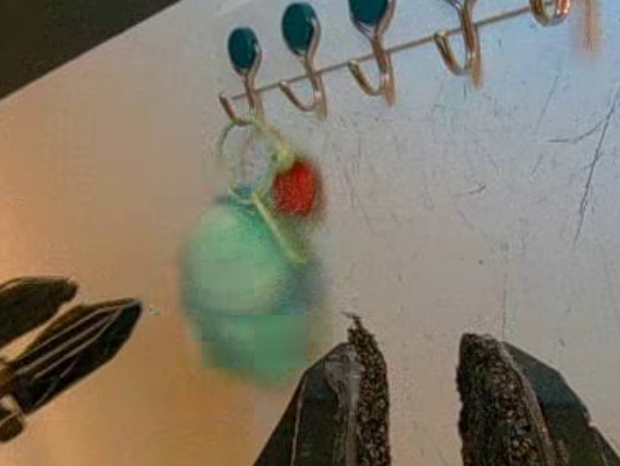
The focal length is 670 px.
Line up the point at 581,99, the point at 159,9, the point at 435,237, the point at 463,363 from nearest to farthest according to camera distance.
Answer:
the point at 463,363 → the point at 581,99 → the point at 435,237 → the point at 159,9

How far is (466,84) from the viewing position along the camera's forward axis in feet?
0.777

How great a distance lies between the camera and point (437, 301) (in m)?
0.271

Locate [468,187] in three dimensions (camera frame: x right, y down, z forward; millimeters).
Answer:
(58, -17, 248)

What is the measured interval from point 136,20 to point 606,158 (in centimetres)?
28.0

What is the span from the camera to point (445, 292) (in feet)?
0.874

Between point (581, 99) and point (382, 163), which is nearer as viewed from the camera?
point (581, 99)

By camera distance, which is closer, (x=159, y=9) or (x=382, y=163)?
(x=382, y=163)

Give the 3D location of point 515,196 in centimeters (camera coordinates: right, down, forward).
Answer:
(7.2, -1.3, 23.3)

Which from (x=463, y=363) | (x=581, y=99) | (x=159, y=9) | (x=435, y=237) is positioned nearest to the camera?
(x=463, y=363)

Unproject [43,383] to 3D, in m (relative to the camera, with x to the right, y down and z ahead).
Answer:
(-0.115, 0.065, 0.295)

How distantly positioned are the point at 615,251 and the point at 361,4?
0.435 feet

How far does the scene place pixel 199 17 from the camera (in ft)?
1.129

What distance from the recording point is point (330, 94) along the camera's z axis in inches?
11.34

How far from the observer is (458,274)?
260 mm

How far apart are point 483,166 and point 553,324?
2.43 inches

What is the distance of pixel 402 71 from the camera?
0.843 feet

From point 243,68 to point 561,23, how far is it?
162 millimetres

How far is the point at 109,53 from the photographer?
1.379 ft

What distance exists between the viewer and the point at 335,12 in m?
0.274

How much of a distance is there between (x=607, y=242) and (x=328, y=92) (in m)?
0.133

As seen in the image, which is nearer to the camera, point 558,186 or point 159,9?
point 558,186

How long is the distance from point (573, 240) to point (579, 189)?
0.018 m
